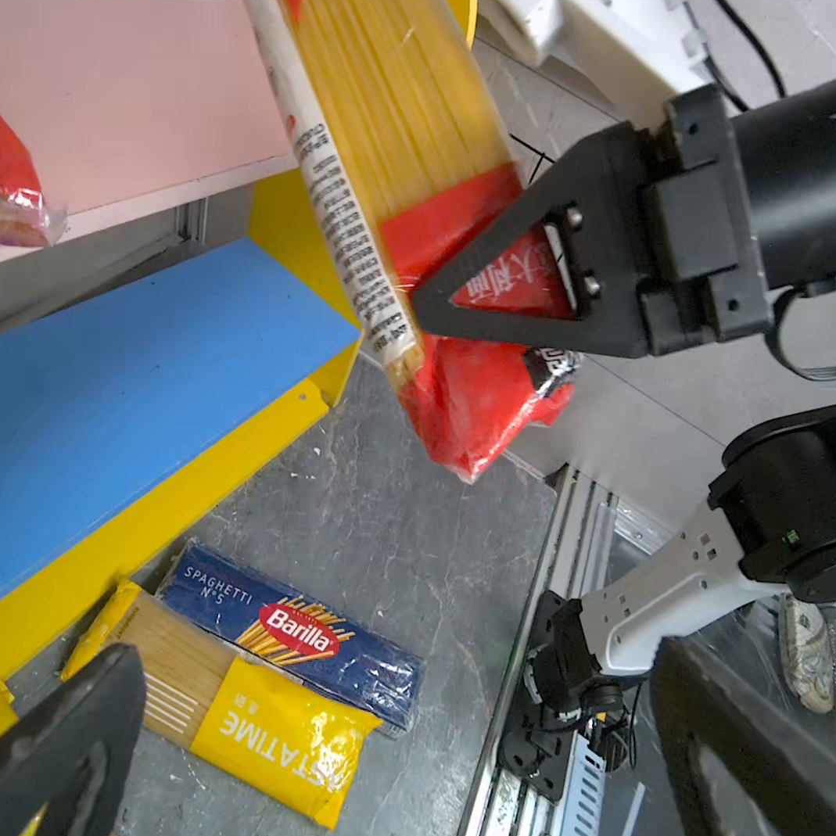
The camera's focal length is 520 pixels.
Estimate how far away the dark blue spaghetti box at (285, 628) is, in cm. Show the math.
Actual span ~ 26.6 cm
Opposite edges: (174, 564), (415, 703)
Apparent span = sqrt((415 - 174)**2 + (703 - 564)**2) = 278 px
Distance from the camera = focal length * actual span / apparent span = 520 * 26.6 / 278 = 49.8 cm
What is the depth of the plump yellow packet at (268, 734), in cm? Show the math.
Actual span ~ 13.7 cm
Opposite edges: (210, 708), (355, 773)
Apparent span = sqrt((355 - 210)**2 + (773 - 708)**2) = 159 px
Distance from the camera = focal length * actual span / apparent span = 520 * 13.7 / 159 = 44.8 cm
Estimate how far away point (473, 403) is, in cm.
18.6
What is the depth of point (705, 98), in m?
0.139
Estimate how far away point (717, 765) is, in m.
0.080
